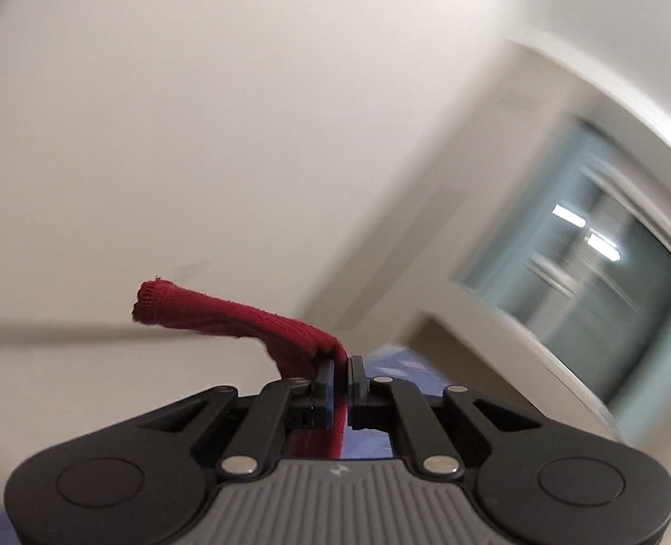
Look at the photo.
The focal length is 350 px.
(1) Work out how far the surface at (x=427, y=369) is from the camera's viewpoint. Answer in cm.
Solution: 108.9 cm
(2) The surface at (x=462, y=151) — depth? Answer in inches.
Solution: 68.4 in
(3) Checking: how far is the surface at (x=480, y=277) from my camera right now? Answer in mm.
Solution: 2019 mm
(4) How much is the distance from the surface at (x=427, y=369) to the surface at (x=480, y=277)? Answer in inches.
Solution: 45.1 in
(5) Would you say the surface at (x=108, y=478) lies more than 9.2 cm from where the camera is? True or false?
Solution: False
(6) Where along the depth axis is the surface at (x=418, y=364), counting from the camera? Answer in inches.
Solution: 42.3 in
